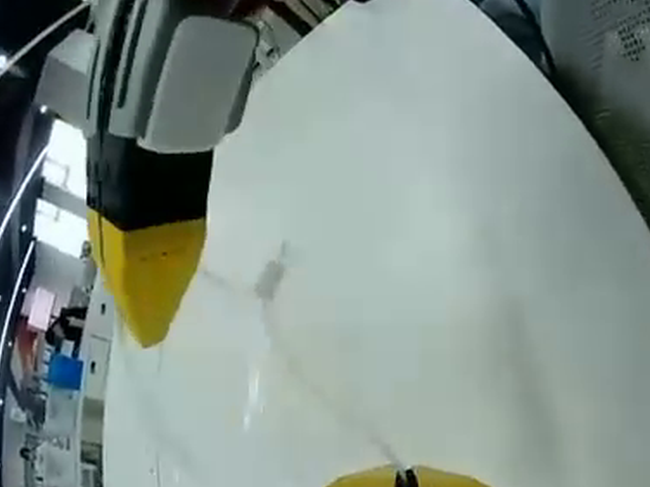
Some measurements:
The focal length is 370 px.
Input: Measure how far pixel (441,294) and pixel (633,173) are from each other. [millimeters] Digits only.
Output: 134
Input: If I drew a straight line from pixel (517,114) to pixel (512,213), how long would it be? [millimeters] Digits only.
Output: 77
Input: what's the gap in depth from pixel (441,294) to pixel (280,370)
[millimeters] Digits only.
Output: 82
Input: From the viewpoint of this shot, is pixel (517,114) under 400 mm away? (yes/no)
Output: yes
Input: I'd like the distance from the camera to pixel (633,173). [millimeters] Digits only.
Output: 145
Input: Between pixel (244,40) and pixel (512,213), what's closest to the camera?
Output: pixel (244,40)
